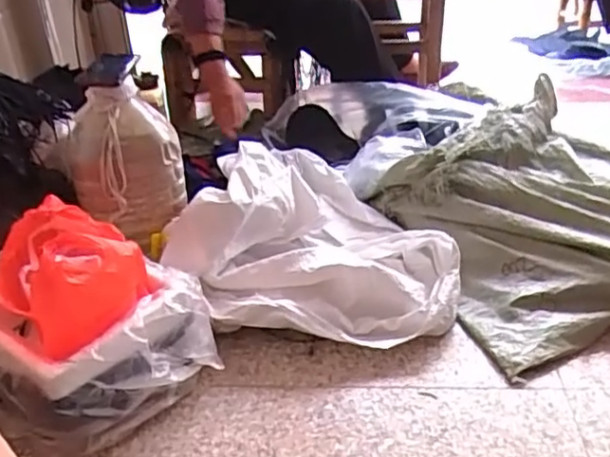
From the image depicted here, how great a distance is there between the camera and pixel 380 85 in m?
1.534

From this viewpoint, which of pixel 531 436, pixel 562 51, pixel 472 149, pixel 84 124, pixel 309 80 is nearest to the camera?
pixel 531 436

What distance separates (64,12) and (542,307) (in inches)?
46.67

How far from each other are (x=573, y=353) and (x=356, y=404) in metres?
0.396

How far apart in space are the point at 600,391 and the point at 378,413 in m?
0.375

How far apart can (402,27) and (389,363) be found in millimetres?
1151

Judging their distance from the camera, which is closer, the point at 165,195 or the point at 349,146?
the point at 165,195

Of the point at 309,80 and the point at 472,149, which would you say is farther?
the point at 309,80

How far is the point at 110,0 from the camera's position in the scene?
56.95 inches

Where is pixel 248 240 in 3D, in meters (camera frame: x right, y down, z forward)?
(-0.105, 0.022, 1.204)

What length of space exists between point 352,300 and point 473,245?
28.6 cm

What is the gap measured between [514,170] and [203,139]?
0.763m

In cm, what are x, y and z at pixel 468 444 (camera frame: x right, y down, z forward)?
(24.8, 32.8, 96.5)

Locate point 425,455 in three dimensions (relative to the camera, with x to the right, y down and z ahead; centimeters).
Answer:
(18.0, 34.0, 95.2)

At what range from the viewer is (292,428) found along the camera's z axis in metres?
1.001

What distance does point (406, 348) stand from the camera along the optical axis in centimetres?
112.7

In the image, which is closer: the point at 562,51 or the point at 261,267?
the point at 261,267

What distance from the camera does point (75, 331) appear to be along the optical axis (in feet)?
3.363

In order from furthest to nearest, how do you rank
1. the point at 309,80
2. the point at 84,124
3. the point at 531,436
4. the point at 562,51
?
1. the point at 562,51
2. the point at 309,80
3. the point at 84,124
4. the point at 531,436

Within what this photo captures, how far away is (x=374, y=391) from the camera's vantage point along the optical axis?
41.57 inches

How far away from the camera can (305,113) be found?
5.310 ft

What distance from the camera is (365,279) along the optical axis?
1.145 metres

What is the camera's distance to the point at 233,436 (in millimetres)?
993
